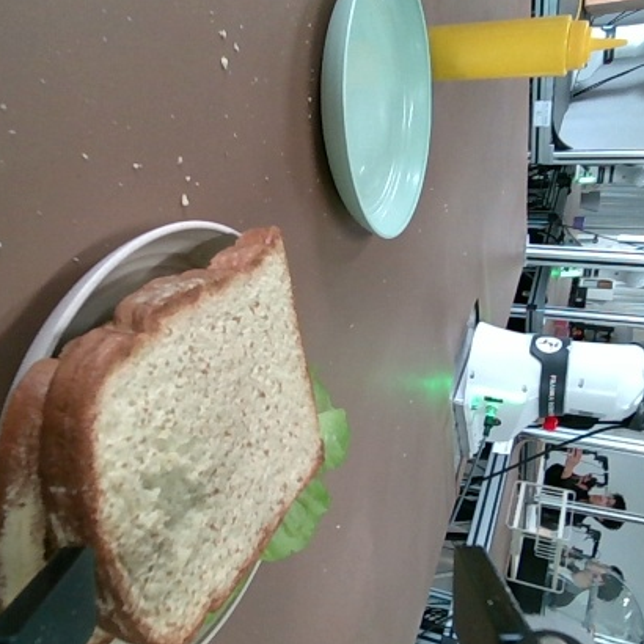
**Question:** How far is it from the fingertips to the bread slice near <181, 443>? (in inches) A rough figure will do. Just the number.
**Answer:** 2

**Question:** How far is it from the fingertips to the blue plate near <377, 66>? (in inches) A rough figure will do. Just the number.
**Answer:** 16

